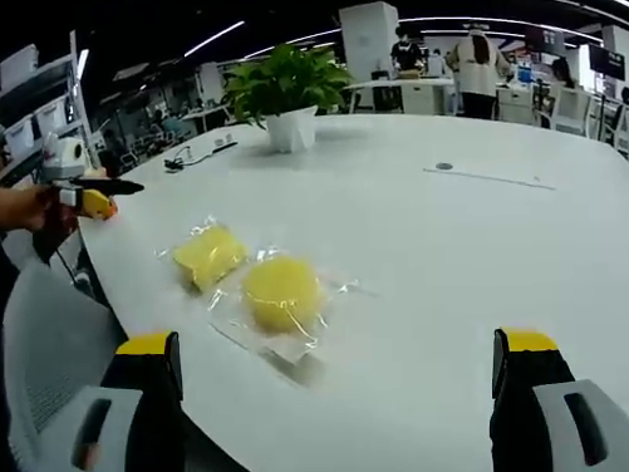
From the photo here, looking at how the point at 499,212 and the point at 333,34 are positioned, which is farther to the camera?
the point at 333,34

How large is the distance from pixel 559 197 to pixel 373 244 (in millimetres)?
378

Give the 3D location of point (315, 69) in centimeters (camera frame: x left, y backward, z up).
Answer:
(0.5, -62.3, 45.4)

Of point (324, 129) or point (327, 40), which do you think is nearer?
point (324, 129)

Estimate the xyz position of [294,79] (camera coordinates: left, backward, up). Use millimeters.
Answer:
(62, -624, 419)

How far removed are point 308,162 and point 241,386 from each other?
557 millimetres

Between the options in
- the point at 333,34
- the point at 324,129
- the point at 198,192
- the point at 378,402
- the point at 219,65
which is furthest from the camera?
the point at 219,65

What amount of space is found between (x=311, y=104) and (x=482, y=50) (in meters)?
2.167

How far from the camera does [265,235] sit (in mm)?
419

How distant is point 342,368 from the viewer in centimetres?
21.6

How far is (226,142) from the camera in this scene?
1.141m

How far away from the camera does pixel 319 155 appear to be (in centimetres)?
69.6

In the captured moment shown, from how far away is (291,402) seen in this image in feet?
0.643

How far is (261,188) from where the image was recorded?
58.0cm

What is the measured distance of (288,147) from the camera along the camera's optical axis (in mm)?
754

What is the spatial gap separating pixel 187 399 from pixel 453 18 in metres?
7.123

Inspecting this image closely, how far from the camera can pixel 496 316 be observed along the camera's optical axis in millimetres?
211

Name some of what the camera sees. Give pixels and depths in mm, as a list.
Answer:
- squarer block (210, 254): 334 mm
- round block (281, 293): 254 mm
